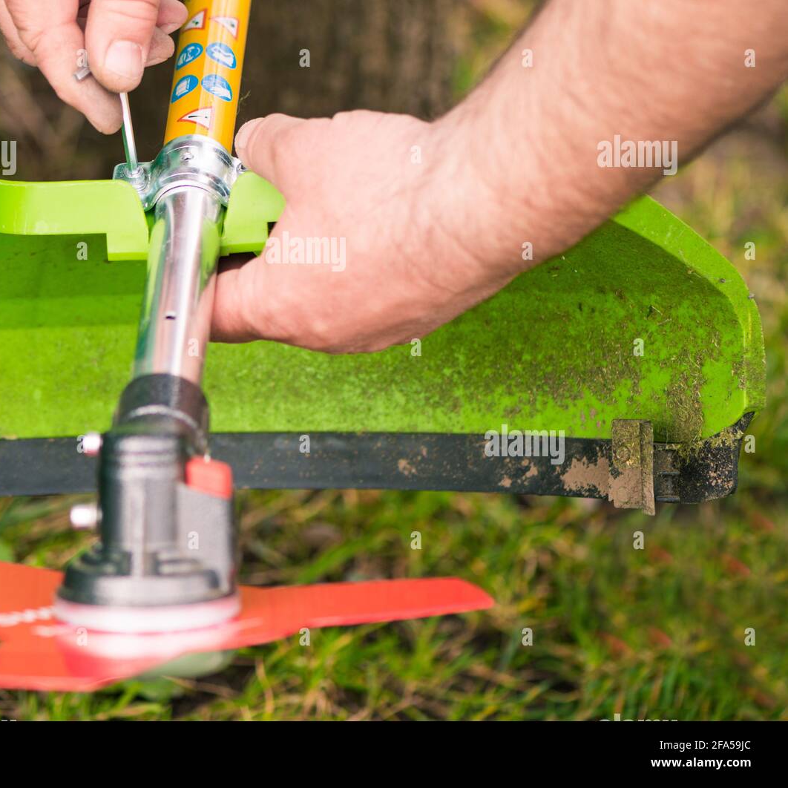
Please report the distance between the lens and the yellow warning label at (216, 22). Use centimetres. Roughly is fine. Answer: 85
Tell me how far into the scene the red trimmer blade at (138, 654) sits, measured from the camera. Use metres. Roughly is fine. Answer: 0.63
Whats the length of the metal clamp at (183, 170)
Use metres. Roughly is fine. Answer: 0.06
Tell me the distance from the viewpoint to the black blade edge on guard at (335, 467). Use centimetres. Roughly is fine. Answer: 91
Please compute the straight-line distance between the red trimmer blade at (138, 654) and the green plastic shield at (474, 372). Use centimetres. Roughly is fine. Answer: 32
